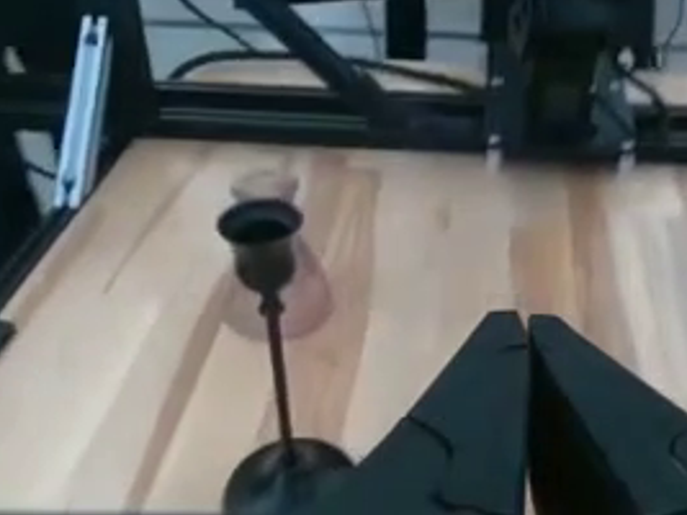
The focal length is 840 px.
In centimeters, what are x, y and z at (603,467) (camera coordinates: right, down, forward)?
(2.1, 1.7, 6.7)

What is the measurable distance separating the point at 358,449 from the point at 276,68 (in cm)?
45.9

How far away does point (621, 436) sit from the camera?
0.07 metres

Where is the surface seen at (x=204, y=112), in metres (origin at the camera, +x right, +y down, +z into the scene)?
(-0.116, -0.125, 0.728)

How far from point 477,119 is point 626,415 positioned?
2.082 ft

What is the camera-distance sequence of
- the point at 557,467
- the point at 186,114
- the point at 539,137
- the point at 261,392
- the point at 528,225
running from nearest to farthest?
the point at 557,467, the point at 261,392, the point at 528,225, the point at 539,137, the point at 186,114

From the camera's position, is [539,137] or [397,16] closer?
[539,137]

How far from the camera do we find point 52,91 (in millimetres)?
759

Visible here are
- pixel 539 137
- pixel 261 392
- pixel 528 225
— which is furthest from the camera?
pixel 539 137

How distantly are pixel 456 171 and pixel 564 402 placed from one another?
589mm

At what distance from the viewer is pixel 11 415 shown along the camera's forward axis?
48.0cm

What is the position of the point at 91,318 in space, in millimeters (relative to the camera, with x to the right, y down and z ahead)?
(-153, 36, 542)

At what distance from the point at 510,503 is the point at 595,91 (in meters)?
0.64

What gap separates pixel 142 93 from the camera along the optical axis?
0.71 metres

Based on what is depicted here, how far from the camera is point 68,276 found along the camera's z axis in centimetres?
57.7

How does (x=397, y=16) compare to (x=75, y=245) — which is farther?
(x=397, y=16)

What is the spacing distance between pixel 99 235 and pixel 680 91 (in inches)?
19.96

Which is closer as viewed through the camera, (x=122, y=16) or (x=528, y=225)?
(x=528, y=225)

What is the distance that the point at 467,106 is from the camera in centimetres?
70.4

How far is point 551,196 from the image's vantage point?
2.048 feet

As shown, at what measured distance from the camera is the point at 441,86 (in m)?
0.75

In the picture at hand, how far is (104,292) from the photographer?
1.845 feet

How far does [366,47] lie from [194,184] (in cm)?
38.0
